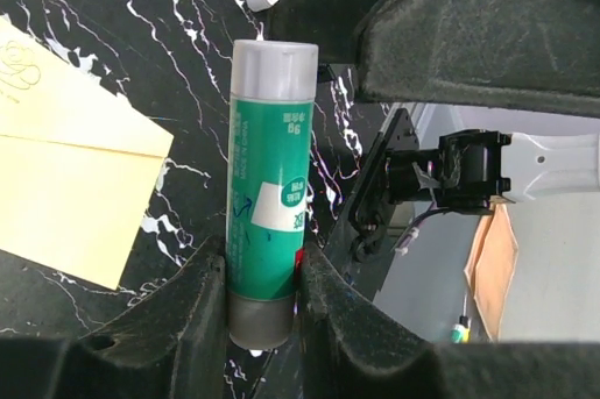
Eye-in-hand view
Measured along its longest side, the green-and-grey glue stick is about 7.3 cm.
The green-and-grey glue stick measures 1.8 cm across.
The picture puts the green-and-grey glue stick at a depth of 10.5 cm.
